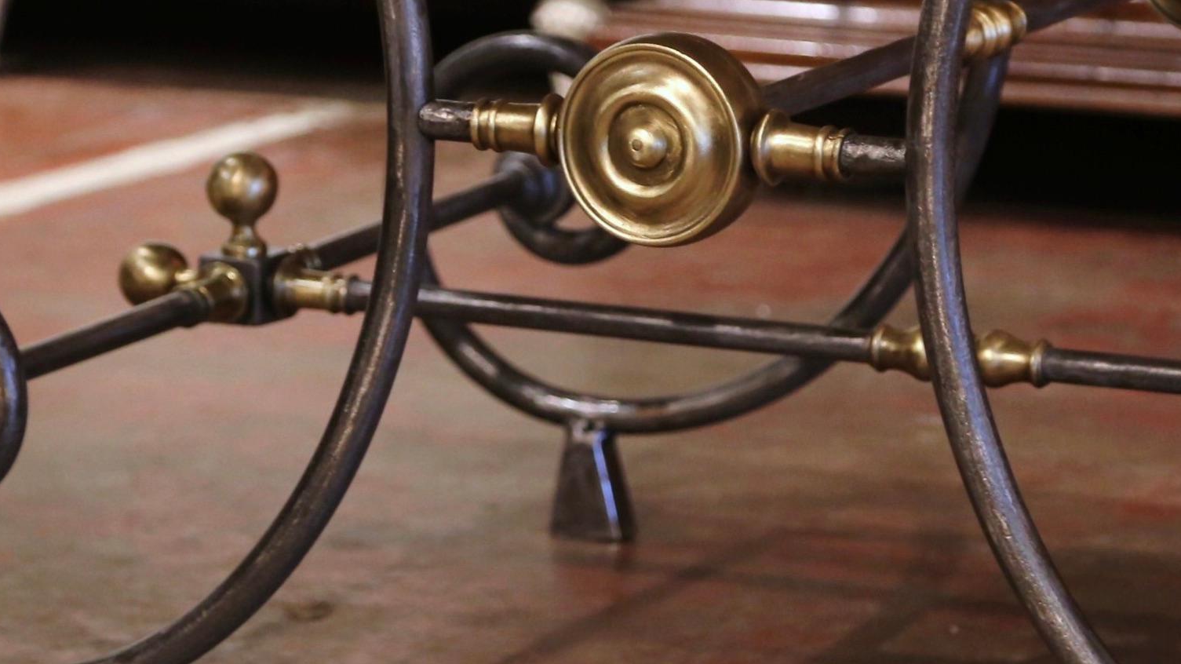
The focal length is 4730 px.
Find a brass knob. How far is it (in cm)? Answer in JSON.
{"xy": [661, 138], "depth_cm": 218.6}
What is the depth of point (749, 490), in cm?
295.2
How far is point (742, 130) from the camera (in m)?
2.18
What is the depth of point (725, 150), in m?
2.18
